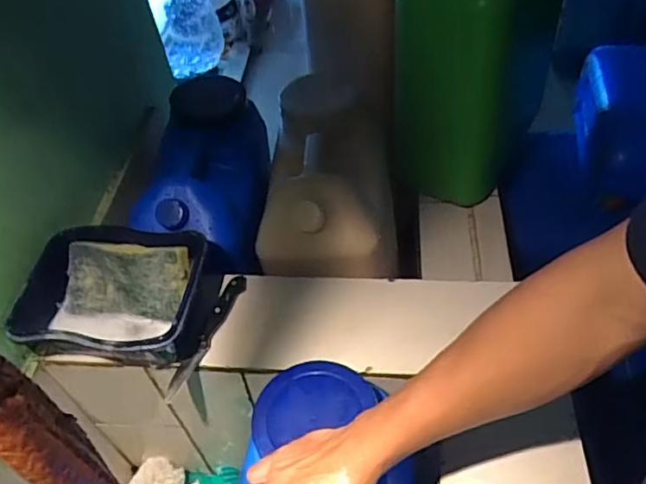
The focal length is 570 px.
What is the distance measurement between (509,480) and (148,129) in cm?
82.5

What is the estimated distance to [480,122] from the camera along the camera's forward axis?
0.986 metres

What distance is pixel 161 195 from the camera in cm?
75.7

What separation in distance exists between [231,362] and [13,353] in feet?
0.859

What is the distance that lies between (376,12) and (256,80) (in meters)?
0.557

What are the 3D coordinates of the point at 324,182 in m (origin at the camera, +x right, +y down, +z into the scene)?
(0.002, -0.079, 0.762)

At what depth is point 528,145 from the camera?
116.3 centimetres

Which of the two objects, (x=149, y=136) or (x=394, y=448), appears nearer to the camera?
(x=394, y=448)

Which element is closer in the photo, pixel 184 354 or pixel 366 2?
pixel 184 354

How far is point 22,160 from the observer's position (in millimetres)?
735

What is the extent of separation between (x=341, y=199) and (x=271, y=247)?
116 millimetres

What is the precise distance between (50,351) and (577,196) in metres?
0.926

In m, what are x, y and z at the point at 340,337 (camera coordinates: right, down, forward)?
(0.021, 0.114, 0.680)

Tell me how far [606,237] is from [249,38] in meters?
1.244

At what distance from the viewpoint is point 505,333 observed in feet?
1.388

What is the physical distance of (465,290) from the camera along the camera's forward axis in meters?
0.705

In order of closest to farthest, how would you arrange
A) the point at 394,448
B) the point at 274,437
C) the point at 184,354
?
the point at 394,448, the point at 274,437, the point at 184,354

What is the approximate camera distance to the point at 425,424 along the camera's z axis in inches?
17.41

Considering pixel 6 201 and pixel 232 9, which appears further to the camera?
pixel 232 9

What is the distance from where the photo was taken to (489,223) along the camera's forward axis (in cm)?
98.0

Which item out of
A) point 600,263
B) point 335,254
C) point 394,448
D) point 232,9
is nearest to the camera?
point 600,263

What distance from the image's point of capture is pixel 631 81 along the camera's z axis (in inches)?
42.28

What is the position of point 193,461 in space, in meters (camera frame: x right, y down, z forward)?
(-0.213, 0.360, 0.932)
